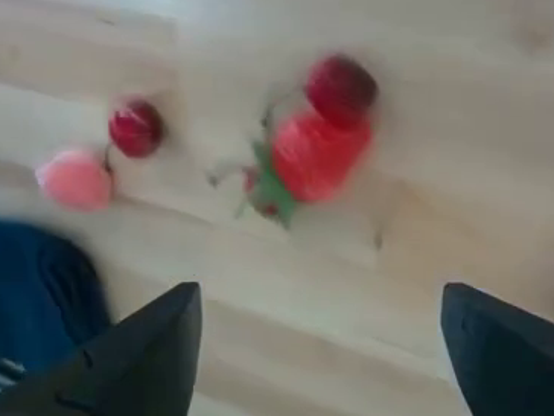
**Check which of the surface at column 233, row 218 and the surface at column 159, row 322 is farther from the camera.**
the surface at column 233, row 218

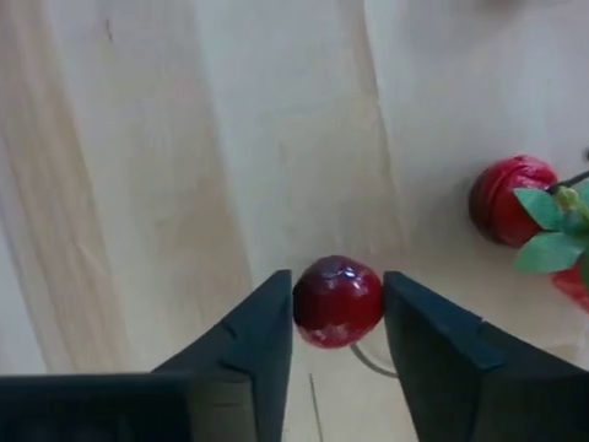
**Check which of the surface at column 455, row 337 and the surface at column 286, row 155 is farther from the camera.**
the surface at column 286, row 155

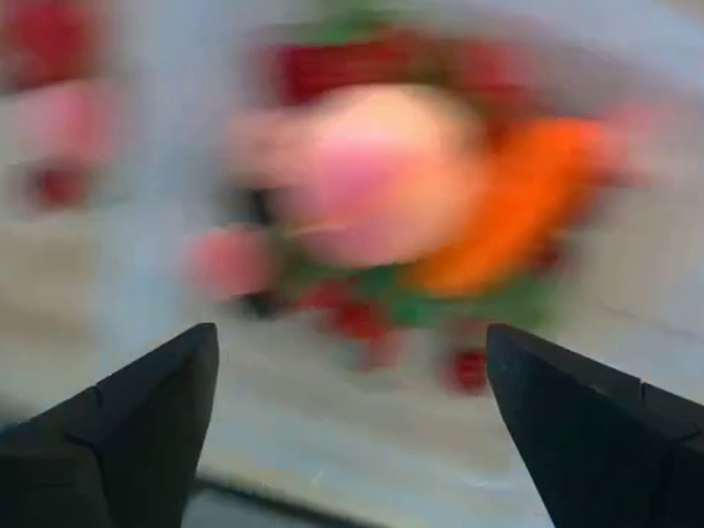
**Check which of the surface at column 574, row 72 and the surface at column 25, row 172 is farther from the camera.**
the surface at column 25, row 172

